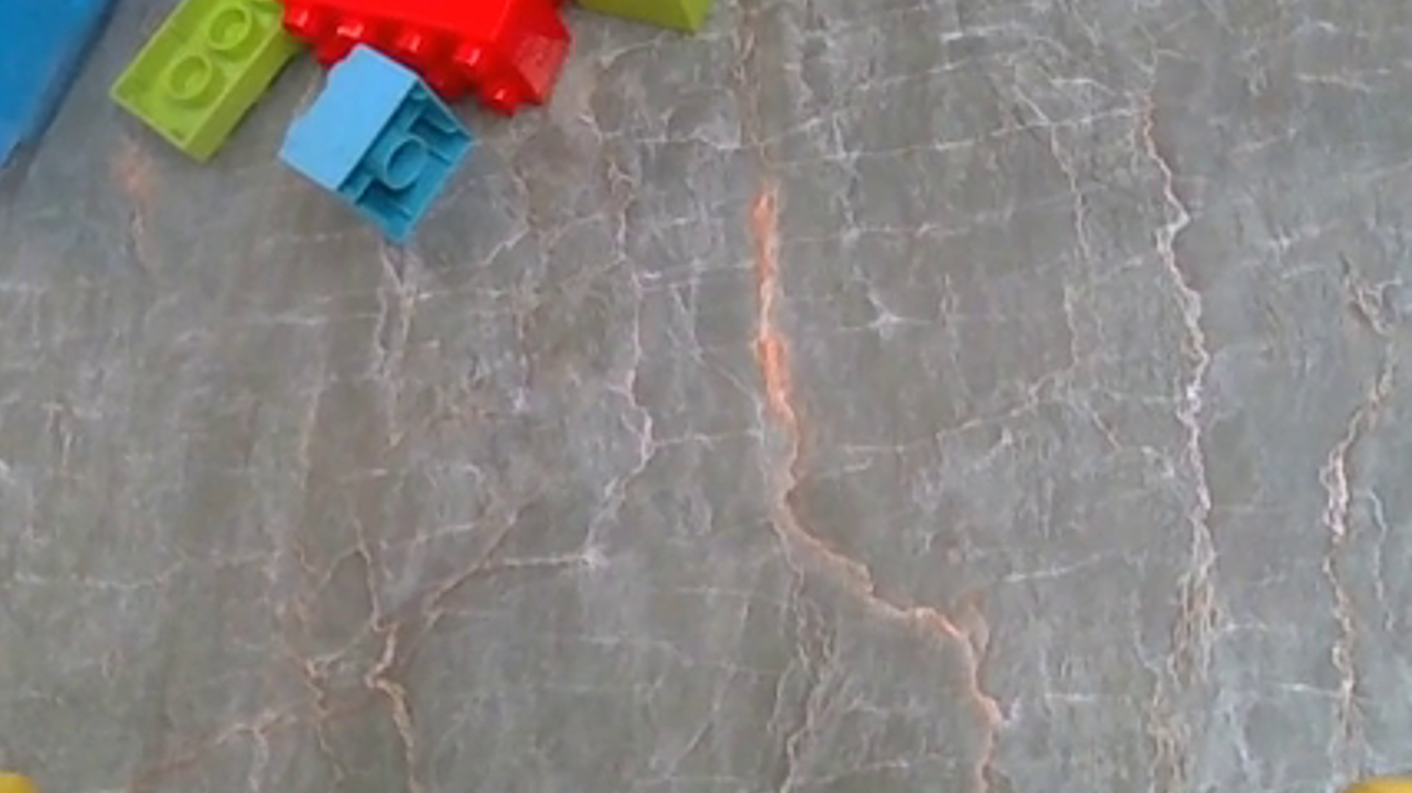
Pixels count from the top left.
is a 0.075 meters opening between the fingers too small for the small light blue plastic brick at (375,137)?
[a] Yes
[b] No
[b] No

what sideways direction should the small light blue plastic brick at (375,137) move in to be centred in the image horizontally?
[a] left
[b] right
[b] right

